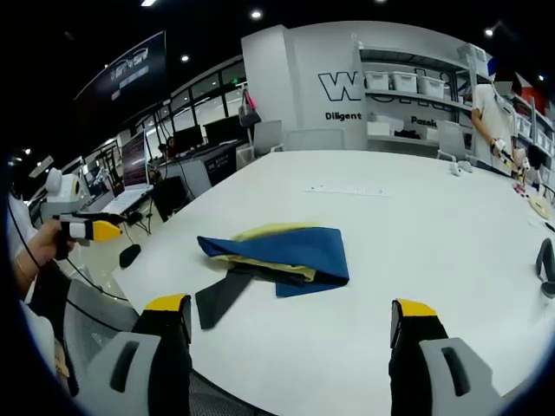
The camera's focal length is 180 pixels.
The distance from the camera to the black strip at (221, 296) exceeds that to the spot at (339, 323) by 6.3 cm.
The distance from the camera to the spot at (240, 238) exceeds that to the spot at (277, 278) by 5.8 cm.
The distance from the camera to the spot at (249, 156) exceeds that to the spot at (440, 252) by 213.0 cm.
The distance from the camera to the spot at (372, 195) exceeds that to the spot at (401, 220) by 12.8 cm.
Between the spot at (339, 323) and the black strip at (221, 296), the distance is 20.1 cm.
